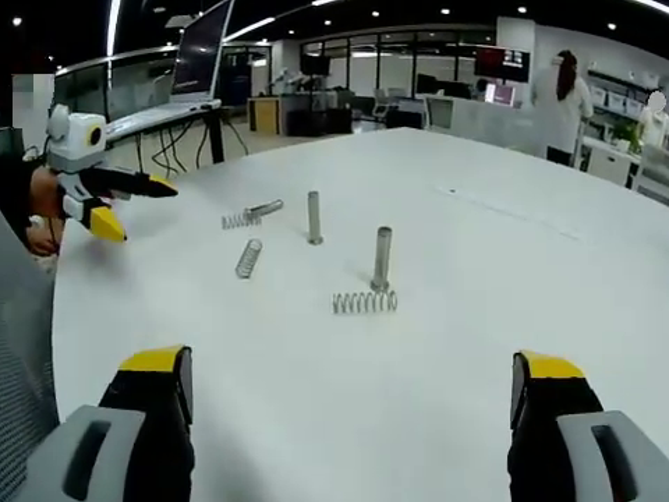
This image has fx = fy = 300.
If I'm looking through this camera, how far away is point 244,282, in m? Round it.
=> ~0.27 m
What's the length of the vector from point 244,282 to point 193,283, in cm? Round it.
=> ~5 cm
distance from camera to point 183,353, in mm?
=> ~84 mm
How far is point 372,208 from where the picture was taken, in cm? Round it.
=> ~41 cm
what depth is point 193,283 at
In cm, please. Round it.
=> ~26 cm
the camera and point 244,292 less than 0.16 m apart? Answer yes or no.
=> No
